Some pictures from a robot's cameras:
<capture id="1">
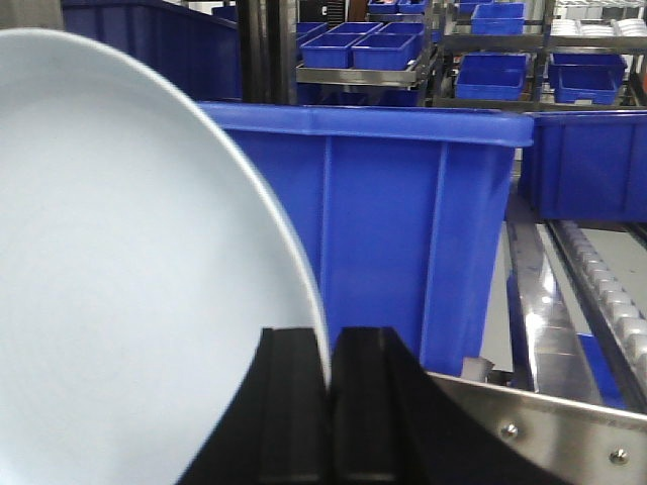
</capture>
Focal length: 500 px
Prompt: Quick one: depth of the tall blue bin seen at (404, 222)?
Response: around 308 millimetres

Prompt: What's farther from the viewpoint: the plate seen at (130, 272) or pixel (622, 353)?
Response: pixel (622, 353)

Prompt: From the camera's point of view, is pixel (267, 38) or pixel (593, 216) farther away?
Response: pixel (267, 38)

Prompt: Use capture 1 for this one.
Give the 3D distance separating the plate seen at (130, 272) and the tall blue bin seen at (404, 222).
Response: around 174 millimetres

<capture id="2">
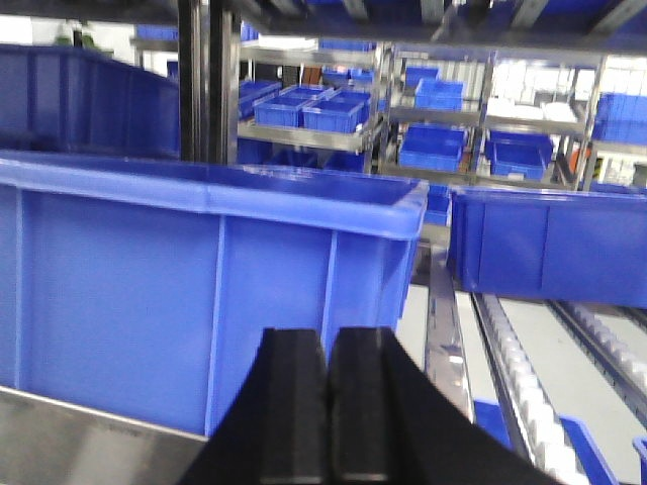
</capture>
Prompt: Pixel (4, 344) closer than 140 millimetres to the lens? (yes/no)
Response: no

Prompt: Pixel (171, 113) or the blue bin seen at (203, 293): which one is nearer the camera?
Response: the blue bin seen at (203, 293)

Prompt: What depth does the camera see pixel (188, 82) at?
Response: around 957 millimetres

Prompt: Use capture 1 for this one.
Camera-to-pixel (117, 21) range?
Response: around 806 millimetres

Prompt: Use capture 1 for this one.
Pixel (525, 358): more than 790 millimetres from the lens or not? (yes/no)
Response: no

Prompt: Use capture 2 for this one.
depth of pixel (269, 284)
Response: around 300 millimetres

